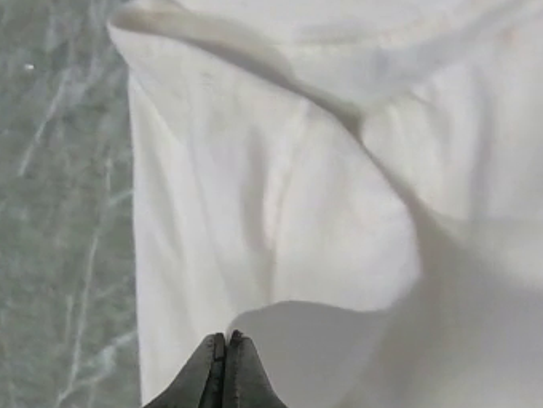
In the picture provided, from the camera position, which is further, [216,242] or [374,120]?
[216,242]

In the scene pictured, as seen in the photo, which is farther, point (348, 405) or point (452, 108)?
point (348, 405)

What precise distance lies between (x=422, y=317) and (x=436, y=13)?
116 mm

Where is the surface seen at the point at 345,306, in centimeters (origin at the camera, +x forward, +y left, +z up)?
(25.9, -3.1, -4.3)

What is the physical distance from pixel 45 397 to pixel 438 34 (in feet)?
1.111

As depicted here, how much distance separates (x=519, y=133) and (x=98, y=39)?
0.225 metres

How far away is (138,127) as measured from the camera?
318 millimetres

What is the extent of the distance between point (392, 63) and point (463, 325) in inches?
4.18

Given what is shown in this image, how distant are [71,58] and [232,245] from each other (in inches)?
6.27

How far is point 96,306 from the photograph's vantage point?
37.2 cm

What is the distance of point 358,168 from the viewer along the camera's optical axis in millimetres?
254

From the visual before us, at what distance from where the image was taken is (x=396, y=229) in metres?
0.250

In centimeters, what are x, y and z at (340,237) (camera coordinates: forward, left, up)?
(25.7, -2.8, -1.4)

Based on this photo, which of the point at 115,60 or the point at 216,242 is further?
the point at 115,60

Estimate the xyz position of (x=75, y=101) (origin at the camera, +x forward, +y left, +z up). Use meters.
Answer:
(0.361, 0.111, 0.058)

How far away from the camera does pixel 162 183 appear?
0.322 meters

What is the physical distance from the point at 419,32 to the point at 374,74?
2.3 centimetres

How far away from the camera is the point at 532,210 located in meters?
0.227

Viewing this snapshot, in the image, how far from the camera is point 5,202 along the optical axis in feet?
1.356

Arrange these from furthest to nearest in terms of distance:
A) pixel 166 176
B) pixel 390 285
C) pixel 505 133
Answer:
pixel 166 176, pixel 390 285, pixel 505 133

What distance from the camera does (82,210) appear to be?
36.9cm

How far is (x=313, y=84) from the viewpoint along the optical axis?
27.2cm

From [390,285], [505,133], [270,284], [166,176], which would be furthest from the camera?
[166,176]
